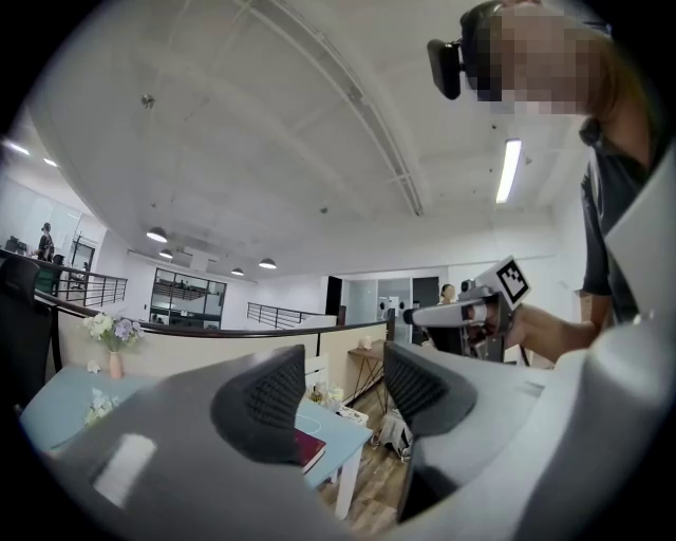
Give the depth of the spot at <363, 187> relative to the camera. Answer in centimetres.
302.1 cm.

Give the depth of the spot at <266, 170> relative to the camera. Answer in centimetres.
263.1 cm.

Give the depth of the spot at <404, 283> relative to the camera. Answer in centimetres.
529.1 cm.

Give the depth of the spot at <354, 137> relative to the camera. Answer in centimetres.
198.5 cm.

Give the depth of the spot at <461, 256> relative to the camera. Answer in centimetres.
271.8 cm.

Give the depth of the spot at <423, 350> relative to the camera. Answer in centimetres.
7.3 cm.

